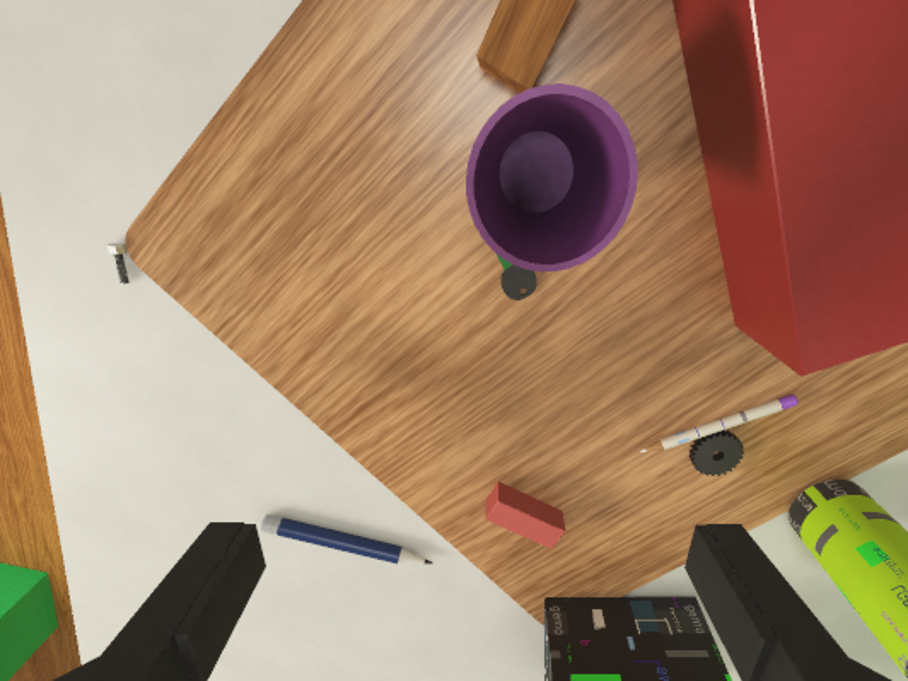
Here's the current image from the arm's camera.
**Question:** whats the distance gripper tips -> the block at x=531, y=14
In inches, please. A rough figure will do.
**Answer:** Approximately 9 inches.

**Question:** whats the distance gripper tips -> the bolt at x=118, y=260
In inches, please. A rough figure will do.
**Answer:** Approximately 12 inches.

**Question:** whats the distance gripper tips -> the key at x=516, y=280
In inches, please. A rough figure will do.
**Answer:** Approximately 9 inches.

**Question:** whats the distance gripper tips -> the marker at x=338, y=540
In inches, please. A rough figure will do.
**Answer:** Approximately 12 inches.

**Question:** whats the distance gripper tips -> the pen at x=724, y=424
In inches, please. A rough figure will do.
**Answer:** Approximately 11 inches.

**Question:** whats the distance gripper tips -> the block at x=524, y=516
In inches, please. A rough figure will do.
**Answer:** Approximately 10 inches.

